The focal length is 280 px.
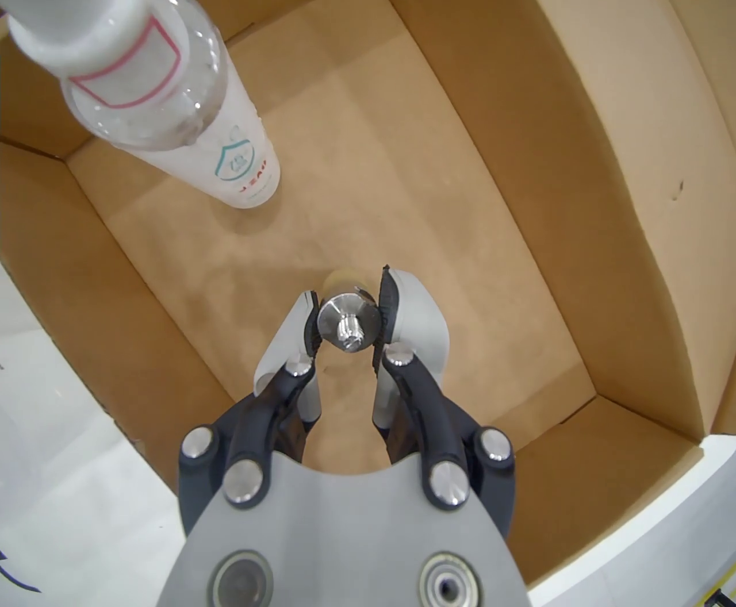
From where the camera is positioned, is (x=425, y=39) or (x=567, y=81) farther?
(x=425, y=39)

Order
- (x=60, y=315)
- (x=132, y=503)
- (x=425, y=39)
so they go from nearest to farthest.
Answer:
(x=60, y=315) < (x=425, y=39) < (x=132, y=503)

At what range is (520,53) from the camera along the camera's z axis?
10.5 cm

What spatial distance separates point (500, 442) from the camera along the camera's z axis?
0.224 ft

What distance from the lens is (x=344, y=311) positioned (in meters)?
0.11

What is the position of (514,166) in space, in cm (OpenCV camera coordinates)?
(8.2, -6.6, 14.3)

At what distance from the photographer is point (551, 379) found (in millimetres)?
181

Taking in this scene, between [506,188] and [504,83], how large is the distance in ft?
0.18

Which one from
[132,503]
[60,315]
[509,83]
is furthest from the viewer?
[132,503]

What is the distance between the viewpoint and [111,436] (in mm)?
164

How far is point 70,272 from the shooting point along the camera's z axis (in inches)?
4.36

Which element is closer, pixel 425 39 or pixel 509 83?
pixel 509 83

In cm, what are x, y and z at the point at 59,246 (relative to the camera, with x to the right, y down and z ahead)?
(-13.1, -1.9, 11.2)

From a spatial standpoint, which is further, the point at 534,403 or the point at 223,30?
the point at 534,403

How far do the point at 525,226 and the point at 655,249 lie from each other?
0.06 metres

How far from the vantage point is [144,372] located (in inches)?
4.65

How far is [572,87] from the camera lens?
3.81 inches

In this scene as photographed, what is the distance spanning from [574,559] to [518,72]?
0.763 feet

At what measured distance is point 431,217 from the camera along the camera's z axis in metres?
0.16

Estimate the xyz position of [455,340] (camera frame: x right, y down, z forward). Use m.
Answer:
(0.059, 0.031, 0.172)

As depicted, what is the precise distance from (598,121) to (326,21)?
14.5 cm

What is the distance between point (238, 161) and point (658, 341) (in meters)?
0.20

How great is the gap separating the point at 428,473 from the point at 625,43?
0.20 meters
